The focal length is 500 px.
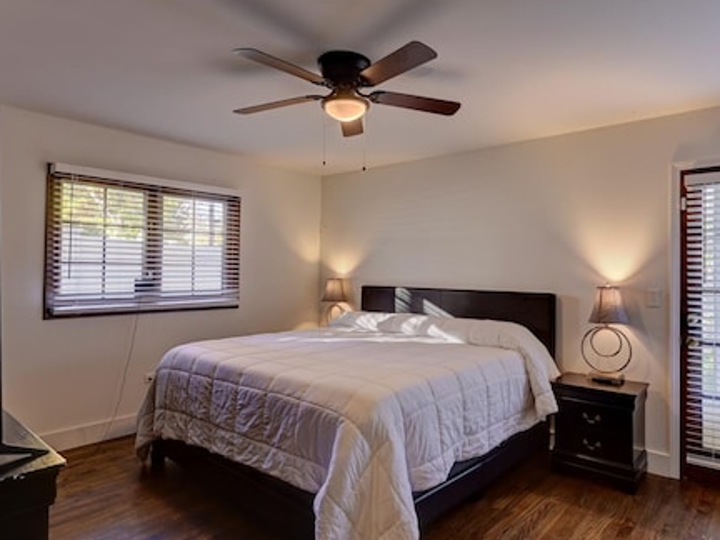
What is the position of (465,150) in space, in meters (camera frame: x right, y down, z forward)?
(0.94, -1.06, 4.38)

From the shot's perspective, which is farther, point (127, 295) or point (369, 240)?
point (369, 240)

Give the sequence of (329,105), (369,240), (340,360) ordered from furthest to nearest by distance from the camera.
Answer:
(369,240)
(340,360)
(329,105)

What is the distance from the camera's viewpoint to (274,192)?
5.22 metres

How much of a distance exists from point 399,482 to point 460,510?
952 mm

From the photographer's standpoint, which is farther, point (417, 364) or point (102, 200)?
point (102, 200)

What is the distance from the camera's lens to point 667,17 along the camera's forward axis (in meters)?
2.08

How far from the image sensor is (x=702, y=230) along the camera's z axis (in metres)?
3.17

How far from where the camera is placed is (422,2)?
204cm

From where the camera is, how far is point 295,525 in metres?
2.37

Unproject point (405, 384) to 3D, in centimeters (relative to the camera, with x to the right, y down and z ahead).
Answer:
(23, 56, 247)

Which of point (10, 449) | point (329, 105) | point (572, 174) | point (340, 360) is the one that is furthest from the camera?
point (572, 174)

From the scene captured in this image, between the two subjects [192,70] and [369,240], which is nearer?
[192,70]

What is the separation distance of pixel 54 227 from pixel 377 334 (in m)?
2.55

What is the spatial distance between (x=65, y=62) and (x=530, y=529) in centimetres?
352

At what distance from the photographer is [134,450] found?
3797 millimetres

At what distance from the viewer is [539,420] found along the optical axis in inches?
133

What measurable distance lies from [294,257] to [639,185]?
3.39 m

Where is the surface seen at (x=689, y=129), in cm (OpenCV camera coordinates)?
(219, -94, 320)

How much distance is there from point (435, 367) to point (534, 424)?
1043mm

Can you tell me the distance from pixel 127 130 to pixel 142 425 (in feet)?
7.46

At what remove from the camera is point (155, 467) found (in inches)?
136

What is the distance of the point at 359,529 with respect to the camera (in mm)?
2077
